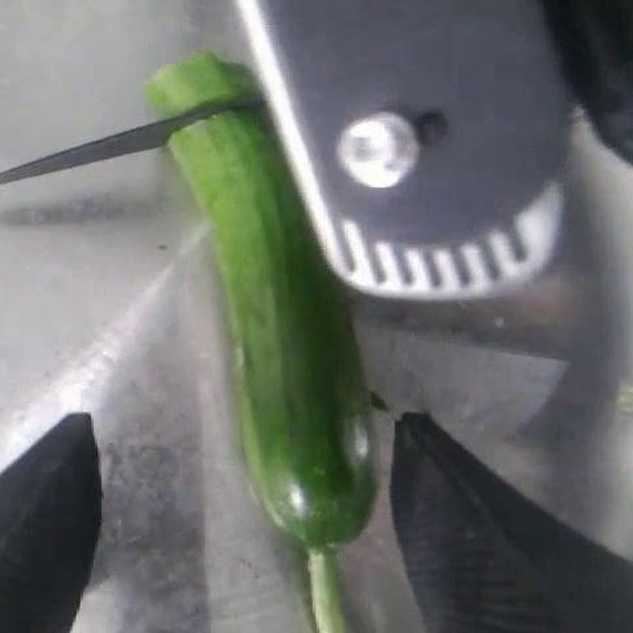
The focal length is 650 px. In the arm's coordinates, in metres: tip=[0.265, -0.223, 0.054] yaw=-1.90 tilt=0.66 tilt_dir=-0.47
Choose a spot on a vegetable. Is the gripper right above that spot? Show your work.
Vegetable: pixel (281, 343)
Going straight down, the gripper lands at: (234, 464)
Error right in the image ≈ 0.006 m
Error up in the image ≈ 0.021 m
Image right, in the arm's axes = (cos(yaw), sin(yaw)) = (cos(-1.90), sin(-1.90)) = (-0.323, -0.946)
Image up, in the arm's axes = (-sin(yaw), cos(yaw)) = (0.946, -0.323)
Move = error right × image right + error up × image up = 0.006 × (-0.323, -0.946) + 0.021 × (0.946, -0.323) = (0.018, -0.012) m
New position = tip + move = (0.265, -0.223) + (0.018, -0.012) = (0.283, -0.235) m
Distance to move = √(0.018² + (-0.012)²) = 0.022 m
Lined up (within 0.02 m)? 0.022 ≥ 0.02, so no
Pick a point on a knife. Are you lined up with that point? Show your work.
Knife: pixel (103, 148)
Going straight down, the gripper lands at: (234, 464)
Error right in the image ≈ -0.033 m
Error up in the image ≈ 0.076 m
Image right, in the arm's axes = (cos(yaw), sin(yaw)) = (cos(-1.90), sin(-1.90)) = (-0.323, -0.946)
Image up, in the arm's axes = (-sin(yaw), cos(yaw)) = (0.946, -0.323)
Move = error right × image right + error up × image up = -0.033 × (-0.323, -0.946) + 0.076 × (0.946, -0.323) = (0.083, 0.007) m
New position = tip + move = (0.265, -0.223) + (0.083, 0.007) = (0.348, -0.216) m
Distance to move = √(0.083² + 0.007²) = 0.083 m
Lined up (within 0.02 m)? 0.083 ≥ 0.02, so no
